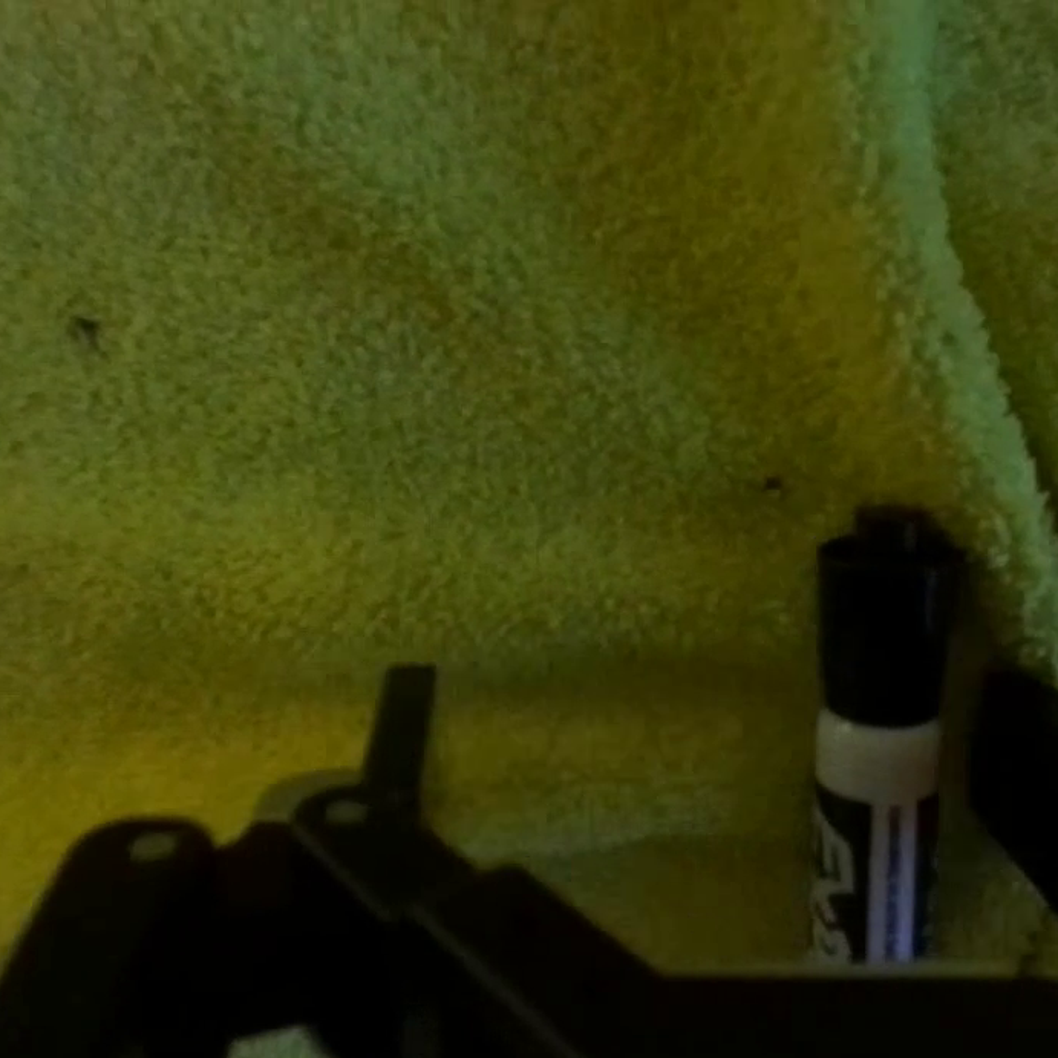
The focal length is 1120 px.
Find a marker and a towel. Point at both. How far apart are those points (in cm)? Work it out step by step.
Marker: pixel (888, 568), depth ≈ 15.1 cm
Towel: pixel (248, 349), depth ≈ 17.6 cm
Offset in the image plane ≈ 9.8 cm
Depth offset = 17.6 - 15.1 = 2.5 cm
Straight-line distance = √(offset in the image plane² + depth offset²) = √(9.8² + 2.5²) = 10.1 cm
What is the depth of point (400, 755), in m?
0.132
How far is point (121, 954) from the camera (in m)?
0.094
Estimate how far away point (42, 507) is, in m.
0.191
